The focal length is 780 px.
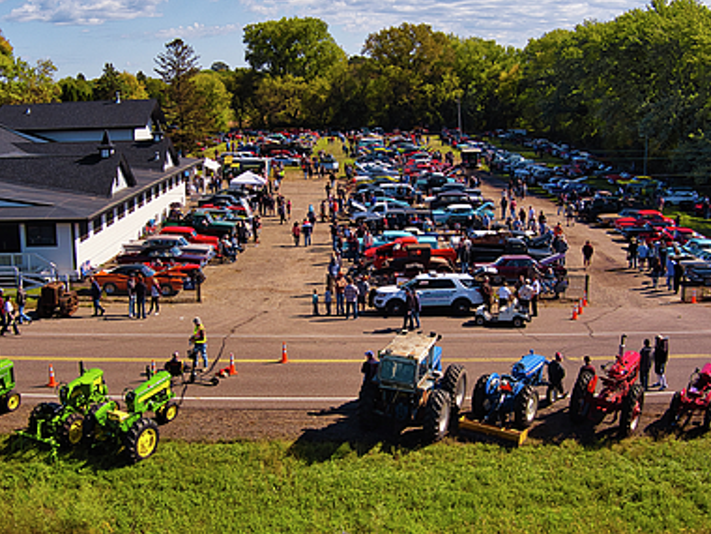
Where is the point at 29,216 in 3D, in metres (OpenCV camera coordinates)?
(-14.59, -2.26, 34.50)

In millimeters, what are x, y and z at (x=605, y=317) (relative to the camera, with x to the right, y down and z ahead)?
(9149, 1849, 28994)

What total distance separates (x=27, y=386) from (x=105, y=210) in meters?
18.7

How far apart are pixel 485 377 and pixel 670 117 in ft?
186

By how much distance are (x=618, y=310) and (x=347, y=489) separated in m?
17.8

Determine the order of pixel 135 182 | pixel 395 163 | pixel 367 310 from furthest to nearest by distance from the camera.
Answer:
pixel 395 163 > pixel 135 182 > pixel 367 310

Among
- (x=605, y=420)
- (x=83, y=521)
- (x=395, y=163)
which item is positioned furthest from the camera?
(x=395, y=163)

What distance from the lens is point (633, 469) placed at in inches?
661

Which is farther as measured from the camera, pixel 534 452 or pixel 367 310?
pixel 367 310

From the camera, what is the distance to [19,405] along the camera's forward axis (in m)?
19.3

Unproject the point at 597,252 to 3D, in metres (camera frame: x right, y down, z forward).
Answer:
(12.95, -0.81, 42.26)

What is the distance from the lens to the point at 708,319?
93.7 ft

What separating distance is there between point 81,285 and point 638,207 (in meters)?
36.8

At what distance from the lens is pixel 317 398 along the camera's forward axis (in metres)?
20.0

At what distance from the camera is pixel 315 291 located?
33.4 meters

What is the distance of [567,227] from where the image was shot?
163 ft

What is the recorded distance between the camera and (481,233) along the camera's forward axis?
40.8m

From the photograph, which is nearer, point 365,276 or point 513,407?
point 513,407

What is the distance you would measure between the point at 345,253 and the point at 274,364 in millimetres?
17996

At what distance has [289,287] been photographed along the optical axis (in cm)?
3441

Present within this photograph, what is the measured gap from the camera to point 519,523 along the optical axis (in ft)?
50.7

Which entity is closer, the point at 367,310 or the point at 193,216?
the point at 367,310

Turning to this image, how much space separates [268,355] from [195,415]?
4922mm
